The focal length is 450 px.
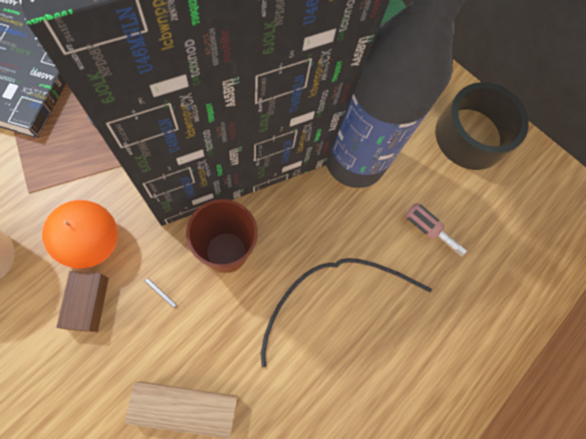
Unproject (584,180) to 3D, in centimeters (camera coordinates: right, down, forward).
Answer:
(36.4, -4.9, 56.0)

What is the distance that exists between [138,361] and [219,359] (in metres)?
0.080

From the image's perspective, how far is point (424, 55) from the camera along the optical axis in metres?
0.323

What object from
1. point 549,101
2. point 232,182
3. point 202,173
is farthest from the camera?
point 549,101

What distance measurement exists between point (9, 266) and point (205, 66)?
0.336m

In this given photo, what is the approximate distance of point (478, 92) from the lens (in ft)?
1.769

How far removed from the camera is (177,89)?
0.282 m

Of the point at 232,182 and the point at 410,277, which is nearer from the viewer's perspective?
the point at 232,182

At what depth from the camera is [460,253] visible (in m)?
0.502

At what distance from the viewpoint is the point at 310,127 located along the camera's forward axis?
16.45 inches

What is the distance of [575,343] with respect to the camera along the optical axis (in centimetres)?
44.8

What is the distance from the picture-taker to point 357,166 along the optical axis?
1.562 feet

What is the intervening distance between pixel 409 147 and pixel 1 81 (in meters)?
0.477

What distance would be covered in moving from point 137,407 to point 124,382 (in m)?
0.039

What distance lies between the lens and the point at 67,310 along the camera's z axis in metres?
0.434

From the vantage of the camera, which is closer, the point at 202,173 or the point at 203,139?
the point at 203,139

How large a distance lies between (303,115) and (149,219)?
0.714 feet

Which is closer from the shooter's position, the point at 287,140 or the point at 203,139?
the point at 203,139

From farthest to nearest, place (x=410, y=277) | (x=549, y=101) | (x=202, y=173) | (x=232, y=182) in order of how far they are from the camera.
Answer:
(x=549, y=101), (x=410, y=277), (x=232, y=182), (x=202, y=173)

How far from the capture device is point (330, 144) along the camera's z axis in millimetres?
480

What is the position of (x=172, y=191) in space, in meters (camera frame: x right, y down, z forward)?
(-0.113, -0.026, 0.421)

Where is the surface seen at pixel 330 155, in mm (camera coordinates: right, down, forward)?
(42, -73, 508)

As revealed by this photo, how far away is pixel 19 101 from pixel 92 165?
0.342 ft
